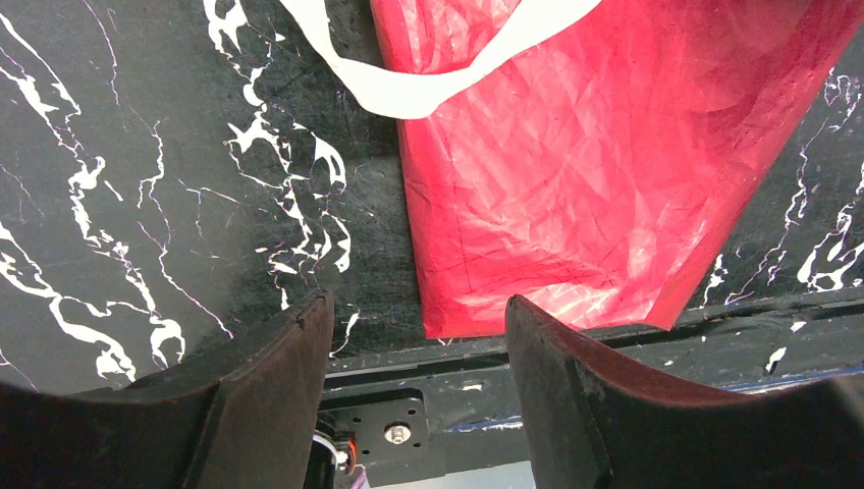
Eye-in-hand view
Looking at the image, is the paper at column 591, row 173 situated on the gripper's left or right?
right
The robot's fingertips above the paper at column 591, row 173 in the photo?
no
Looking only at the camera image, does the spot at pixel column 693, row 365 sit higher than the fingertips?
no
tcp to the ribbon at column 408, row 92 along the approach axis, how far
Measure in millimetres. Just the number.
63
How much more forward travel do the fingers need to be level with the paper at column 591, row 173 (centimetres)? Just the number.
6.4
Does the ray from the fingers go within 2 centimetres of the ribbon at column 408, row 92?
no
